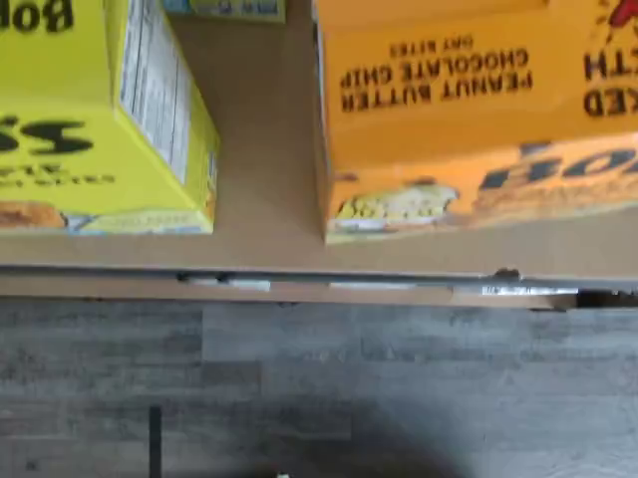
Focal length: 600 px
Could you estimate how far the surface at column 108, row 130 is from the camera? -> 6.3in
Could you estimate how far the surface at column 223, row 399 is from the camera? -> 39.2in
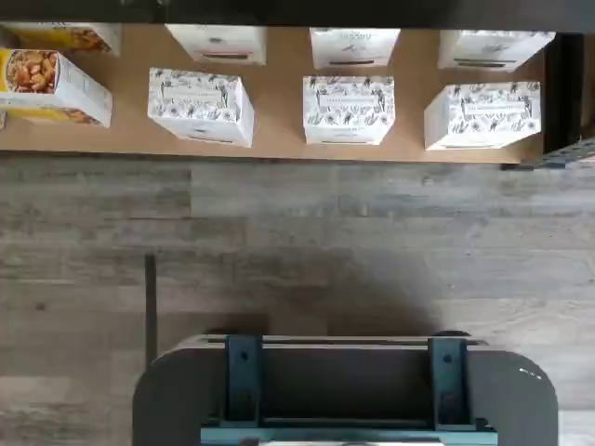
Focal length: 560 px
Could you estimate how far the surface at column 288, row 258 is from the camera? -> 39.6in
Could you estimate how far the surface at column 482, row 129 is from the camera? -> 29.4in
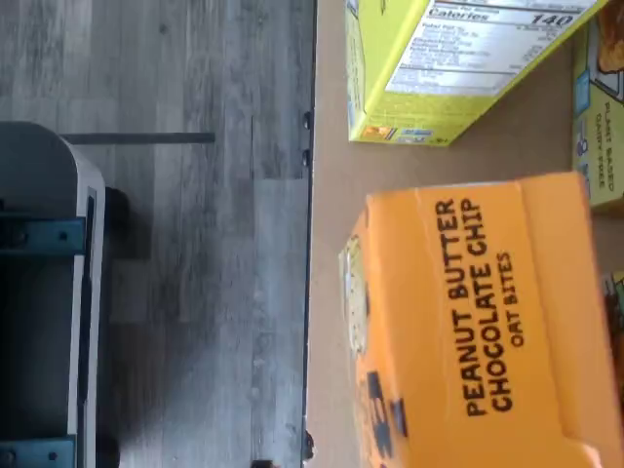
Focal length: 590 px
Could you estimate how far the surface at column 311, row 241 is from the camera? -> 11.0in
Could you estimate how far the surface at column 375, row 210 is from the camera? -> 5.2in
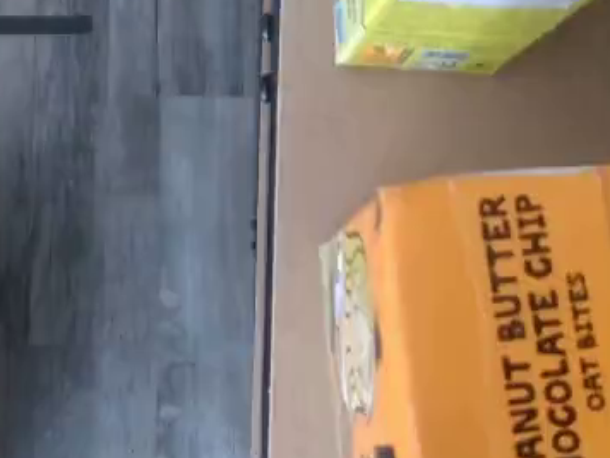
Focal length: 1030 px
Could you estimate how far the surface at column 4, row 196 is from the camera? -> 40.2in
Could you estimate how far the surface at column 571, row 422 is from the camera? -> 6.1in
